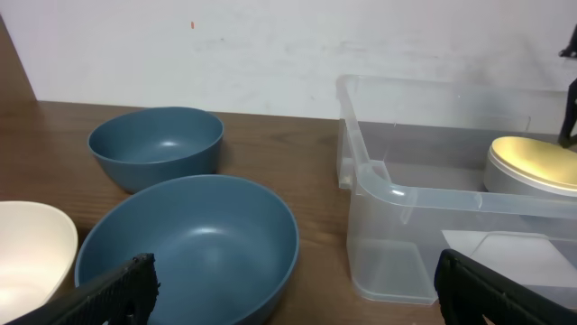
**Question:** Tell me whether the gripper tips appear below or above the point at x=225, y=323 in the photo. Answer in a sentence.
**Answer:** In the photo, the gripper tips are above the point at x=225, y=323.

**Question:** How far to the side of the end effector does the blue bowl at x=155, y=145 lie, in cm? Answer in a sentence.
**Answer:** It's 21.4 cm to the left.

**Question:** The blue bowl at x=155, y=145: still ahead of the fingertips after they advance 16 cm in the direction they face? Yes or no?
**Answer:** yes

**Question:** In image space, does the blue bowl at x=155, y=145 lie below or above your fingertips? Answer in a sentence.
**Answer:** The blue bowl at x=155, y=145 appears above the fingertips in the image.

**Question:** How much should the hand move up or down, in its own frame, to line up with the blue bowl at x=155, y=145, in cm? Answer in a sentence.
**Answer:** Move the gripper 10.6 cm down.

